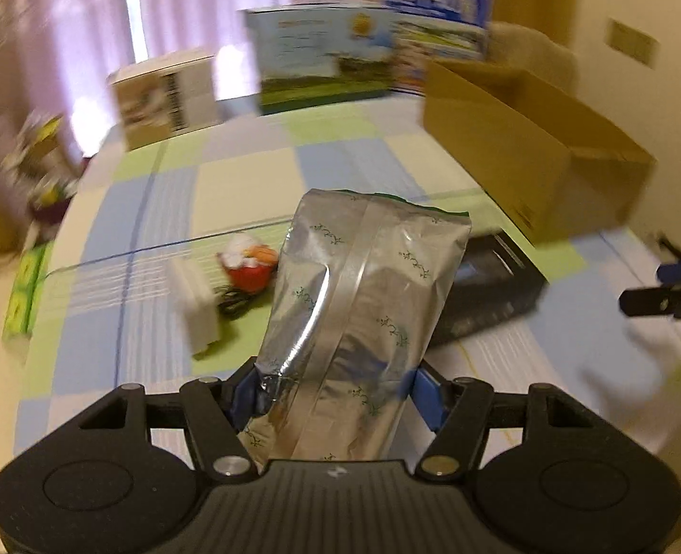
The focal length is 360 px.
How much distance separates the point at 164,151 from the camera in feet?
1.708

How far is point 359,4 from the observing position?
546mm

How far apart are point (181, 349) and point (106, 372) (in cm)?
7.7

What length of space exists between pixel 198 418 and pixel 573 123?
62.6cm

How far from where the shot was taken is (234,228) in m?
0.389

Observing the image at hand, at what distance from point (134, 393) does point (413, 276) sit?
105 millimetres

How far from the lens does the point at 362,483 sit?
56mm

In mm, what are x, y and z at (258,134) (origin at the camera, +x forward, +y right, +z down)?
(555, -138, -240)

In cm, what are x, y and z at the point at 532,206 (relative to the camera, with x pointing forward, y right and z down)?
(36.0, 22.0, -8.0)

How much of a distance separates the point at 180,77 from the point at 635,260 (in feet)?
2.430

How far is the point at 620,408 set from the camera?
0.235m

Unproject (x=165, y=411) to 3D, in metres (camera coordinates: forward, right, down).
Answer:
(0.086, -0.049, 0.037)

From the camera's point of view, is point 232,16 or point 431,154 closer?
point 431,154

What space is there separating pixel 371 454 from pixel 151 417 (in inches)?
3.29

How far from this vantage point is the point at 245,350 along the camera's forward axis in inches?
11.08

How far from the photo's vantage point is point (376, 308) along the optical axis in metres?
0.134

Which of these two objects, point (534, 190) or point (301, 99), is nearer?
point (534, 190)

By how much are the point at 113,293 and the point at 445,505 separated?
368mm

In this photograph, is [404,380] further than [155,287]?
No

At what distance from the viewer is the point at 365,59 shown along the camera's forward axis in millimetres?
602

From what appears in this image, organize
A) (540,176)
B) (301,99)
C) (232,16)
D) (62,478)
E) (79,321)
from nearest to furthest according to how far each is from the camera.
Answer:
(62,478)
(79,321)
(540,176)
(301,99)
(232,16)

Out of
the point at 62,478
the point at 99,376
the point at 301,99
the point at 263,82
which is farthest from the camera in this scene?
the point at 301,99

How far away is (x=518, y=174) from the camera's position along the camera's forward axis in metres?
0.368
